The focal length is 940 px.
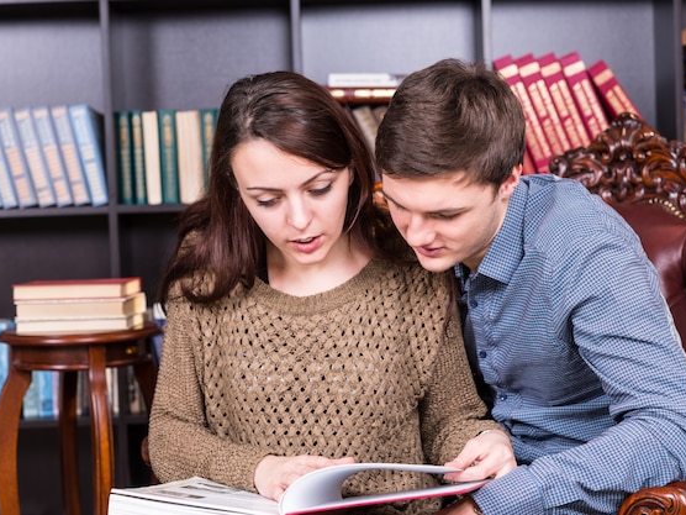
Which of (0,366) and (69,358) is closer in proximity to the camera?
(69,358)

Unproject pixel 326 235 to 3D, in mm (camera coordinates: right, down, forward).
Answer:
(-25, -33, 1393)

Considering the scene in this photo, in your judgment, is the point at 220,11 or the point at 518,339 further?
the point at 220,11

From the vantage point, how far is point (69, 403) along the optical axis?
230cm

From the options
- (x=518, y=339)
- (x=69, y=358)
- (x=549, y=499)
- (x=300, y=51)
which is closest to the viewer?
(x=549, y=499)

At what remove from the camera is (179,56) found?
289cm

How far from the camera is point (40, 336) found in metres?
2.00

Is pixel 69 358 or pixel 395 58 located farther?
pixel 395 58

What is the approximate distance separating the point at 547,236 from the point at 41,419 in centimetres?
185

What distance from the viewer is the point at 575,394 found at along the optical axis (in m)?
1.35

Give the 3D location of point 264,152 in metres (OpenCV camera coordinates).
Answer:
(-0.11, -0.15, 1.35)

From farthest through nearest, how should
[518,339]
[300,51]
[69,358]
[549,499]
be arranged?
[300,51]
[69,358]
[518,339]
[549,499]

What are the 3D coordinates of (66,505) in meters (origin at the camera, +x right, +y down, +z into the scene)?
(-0.70, 0.62, 2.35)

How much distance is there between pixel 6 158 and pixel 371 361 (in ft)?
5.06

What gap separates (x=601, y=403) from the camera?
1.33 meters

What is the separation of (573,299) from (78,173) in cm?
174

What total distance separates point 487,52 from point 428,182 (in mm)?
1416

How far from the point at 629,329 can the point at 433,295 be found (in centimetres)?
42

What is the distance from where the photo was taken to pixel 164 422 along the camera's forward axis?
1473 mm

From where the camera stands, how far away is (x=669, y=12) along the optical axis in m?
2.63

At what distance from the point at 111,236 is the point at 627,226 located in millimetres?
1643

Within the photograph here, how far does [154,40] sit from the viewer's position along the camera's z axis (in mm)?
2873

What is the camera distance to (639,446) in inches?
43.6
